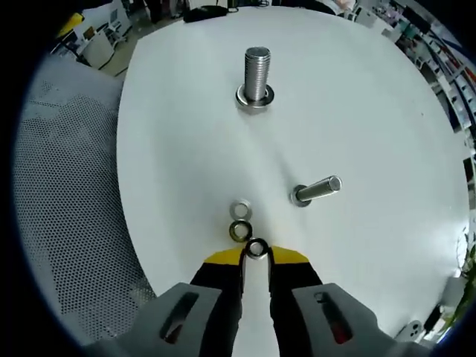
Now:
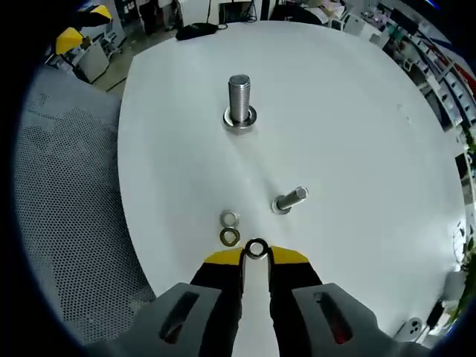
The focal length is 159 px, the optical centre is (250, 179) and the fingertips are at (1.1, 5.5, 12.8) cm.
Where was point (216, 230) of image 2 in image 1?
[224, 224]
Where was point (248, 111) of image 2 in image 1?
[264, 89]
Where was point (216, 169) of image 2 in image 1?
[226, 153]
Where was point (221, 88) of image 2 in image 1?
[232, 67]
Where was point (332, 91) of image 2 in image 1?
[351, 79]
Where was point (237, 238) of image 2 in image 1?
[249, 232]
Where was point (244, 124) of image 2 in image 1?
[259, 103]
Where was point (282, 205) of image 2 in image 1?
[302, 197]
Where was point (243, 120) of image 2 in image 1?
[259, 98]
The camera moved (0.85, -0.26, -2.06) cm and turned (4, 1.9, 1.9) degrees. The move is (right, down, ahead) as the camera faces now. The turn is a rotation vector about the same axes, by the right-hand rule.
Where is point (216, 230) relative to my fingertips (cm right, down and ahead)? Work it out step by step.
Same point in image 1: (224, 224)
Lens distortion: small
With the camera's turn undone = (224, 224) rotated by (-4, -1.9, -1.9) degrees = (220, 238)
Disparity in y = 238 - 230 = 8 px, too small to triangulate
Depth ≈ 14.4 cm
Right of the camera ≈ -3.3 cm
Down from the camera ≈ 4.9 cm
From the fingertips = (right, down, depth) - fingertips = (-3.3, 4.9, 14.4) - (1.1, 5.5, 12.8) = (-4.4, -0.6, 1.6) cm
If I closed now, would that point be between the fingertips? no
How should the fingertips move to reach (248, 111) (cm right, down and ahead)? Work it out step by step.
Same point in image 1: (264, 89)
Lens distortion: too large to triangulate
Depth ≈ 15.3 cm
Right of the camera ≈ -0.2 cm
Down from the camera ≈ -7.1 cm
From the fingertips = (right, down, depth) - fingertips = (-0.2, -7.1, 15.3) - (1.1, 5.5, 12.8) = (-1.3, -12.6, 2.5) cm
If I closed now, would that point be between the fingertips? no
